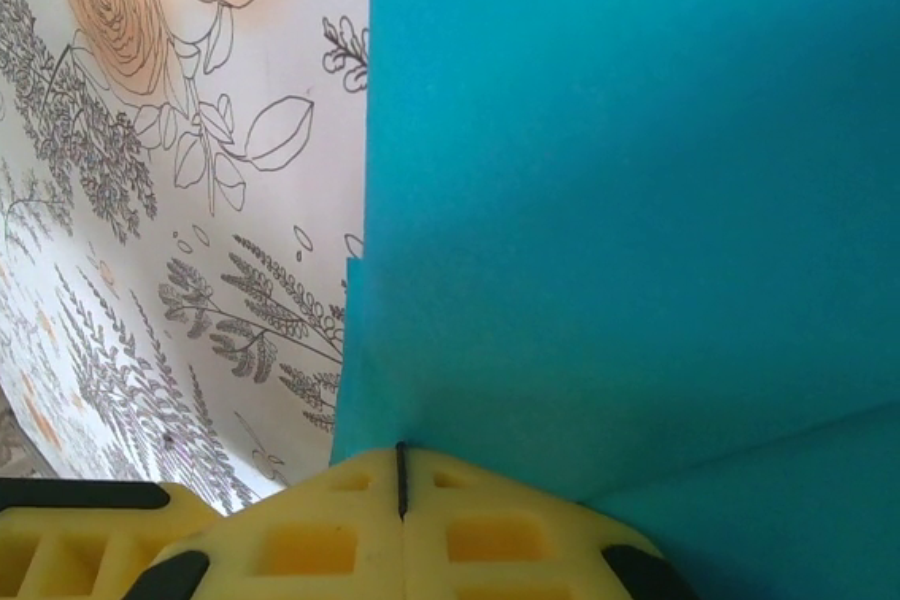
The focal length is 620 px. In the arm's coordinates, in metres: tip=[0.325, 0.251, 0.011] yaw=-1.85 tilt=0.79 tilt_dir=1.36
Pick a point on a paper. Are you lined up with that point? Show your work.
Paper: pixel (630, 146)
Going straight down, the gripper lands at: (411, 471)
Error right in the image ≈ 0.026 m
Error up in the image ≈ 0.058 m
Image right, in the arm's axes = (cos(yaw), sin(yaw)) = (cos(-1.85), sin(-1.85)) = (-0.276, -0.961)
Image up, in the arm's axes = (-sin(yaw), cos(yaw)) = (0.961, -0.276)
Move = error right · image right + error up · image up = 0.026 · (-0.276, -0.961) + 0.058 · (0.961, -0.276) = (0.049, -0.041) m
Target = tip + move = (0.325, 0.251) + (0.049, -0.041) = (0.374, 0.210) m
Length of the move = √(0.049² + (-0.041)²) = 0.064 m
Lined up (within 0.02 m)? 0.064 ≥ 0.02, so no
